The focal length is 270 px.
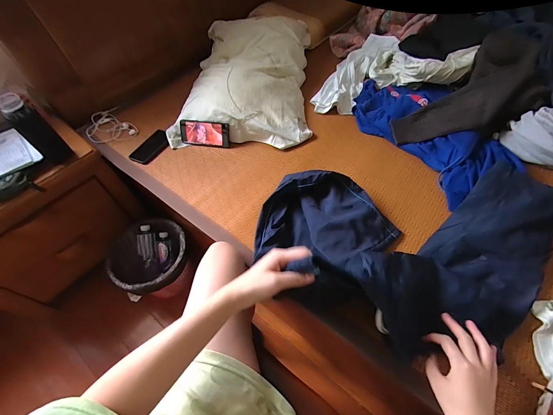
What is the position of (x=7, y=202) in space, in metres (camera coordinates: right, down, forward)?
(-0.742, -0.014, 0.752)

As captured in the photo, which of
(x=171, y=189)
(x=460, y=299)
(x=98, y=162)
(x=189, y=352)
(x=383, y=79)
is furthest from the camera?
(x=383, y=79)

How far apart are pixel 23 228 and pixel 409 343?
40.72 inches

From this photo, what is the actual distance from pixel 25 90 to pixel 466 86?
1402 millimetres

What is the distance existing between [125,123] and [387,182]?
2.993 ft

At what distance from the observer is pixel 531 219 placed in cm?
60.4

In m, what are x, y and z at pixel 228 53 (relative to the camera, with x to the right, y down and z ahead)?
(-0.192, -0.614, 1.085)

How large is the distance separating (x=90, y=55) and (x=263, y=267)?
38.67 inches

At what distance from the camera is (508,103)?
0.76 metres

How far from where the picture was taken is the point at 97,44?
91.5cm

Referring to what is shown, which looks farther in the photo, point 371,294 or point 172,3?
point 172,3

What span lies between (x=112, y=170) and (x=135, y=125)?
0.587 ft

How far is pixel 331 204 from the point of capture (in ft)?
2.27

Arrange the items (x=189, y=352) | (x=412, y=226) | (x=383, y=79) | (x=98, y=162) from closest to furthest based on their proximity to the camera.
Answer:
(x=189, y=352) < (x=412, y=226) < (x=98, y=162) < (x=383, y=79)

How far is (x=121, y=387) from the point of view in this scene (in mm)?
317

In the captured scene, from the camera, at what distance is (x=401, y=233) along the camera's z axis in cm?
67.5

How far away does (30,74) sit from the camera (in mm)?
916

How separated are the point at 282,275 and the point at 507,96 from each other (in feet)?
2.73

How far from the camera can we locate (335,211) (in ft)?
2.25

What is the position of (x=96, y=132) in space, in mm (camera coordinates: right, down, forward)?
(-621, -261, 944)

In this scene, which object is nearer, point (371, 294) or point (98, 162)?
point (371, 294)

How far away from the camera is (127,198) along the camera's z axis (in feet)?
3.38
